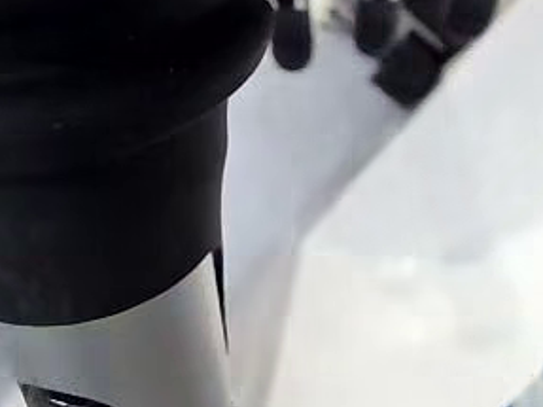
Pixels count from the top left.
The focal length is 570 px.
Euclidean the surface at [212, 318]–the surface at [144, 328]: 11 mm
far object the surface at [17, 290] vs the surface at [472, 137]: the surface at [472, 137]
the surface at [31, 390] distance from lens: 79 mm
the surface at [212, 318] depth value: 82 mm
the surface at [178, 148] vs the surface at [439, 300] nearer: the surface at [178, 148]
